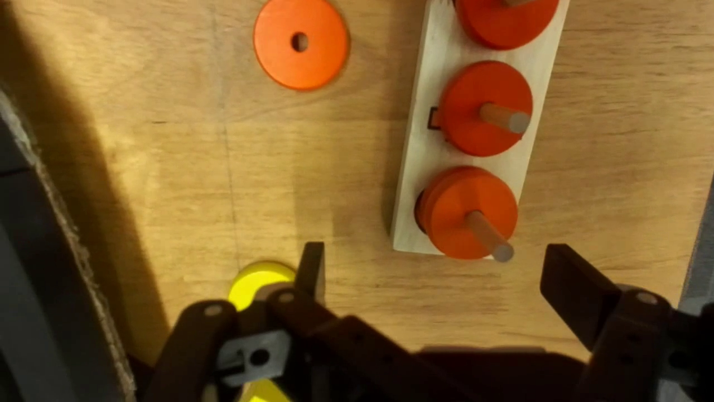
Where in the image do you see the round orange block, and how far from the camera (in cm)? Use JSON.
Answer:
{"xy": [449, 221], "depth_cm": 16.8}

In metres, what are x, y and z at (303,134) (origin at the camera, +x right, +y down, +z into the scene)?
(-0.025, -0.031, 0.185)

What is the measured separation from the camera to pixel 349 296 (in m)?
0.209

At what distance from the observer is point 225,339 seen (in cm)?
9.9

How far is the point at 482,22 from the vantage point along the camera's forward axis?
0.150m

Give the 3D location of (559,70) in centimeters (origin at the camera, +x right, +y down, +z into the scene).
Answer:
(8.8, -5.8, 17.9)

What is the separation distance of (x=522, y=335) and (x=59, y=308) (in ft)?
0.700

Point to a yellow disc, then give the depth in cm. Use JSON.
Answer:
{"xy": [257, 278], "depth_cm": 19.6}

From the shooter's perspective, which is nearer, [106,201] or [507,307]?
[106,201]

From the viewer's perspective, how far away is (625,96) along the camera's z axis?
0.184 metres

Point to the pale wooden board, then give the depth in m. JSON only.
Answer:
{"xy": [411, 217], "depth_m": 0.188}

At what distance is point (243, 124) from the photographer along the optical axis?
18.3 centimetres

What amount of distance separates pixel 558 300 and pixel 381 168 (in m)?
0.091

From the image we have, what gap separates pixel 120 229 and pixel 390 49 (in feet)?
0.493

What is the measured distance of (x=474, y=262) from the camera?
206 mm

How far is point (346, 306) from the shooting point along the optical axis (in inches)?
8.28

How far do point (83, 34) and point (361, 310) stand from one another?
6.86 inches

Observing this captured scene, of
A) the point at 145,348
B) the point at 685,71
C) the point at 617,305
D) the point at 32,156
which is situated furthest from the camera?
the point at 145,348

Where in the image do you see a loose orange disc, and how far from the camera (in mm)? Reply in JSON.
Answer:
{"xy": [278, 49], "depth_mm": 164}

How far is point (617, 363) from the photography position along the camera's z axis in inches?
3.25

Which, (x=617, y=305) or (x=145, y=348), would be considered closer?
(x=617, y=305)
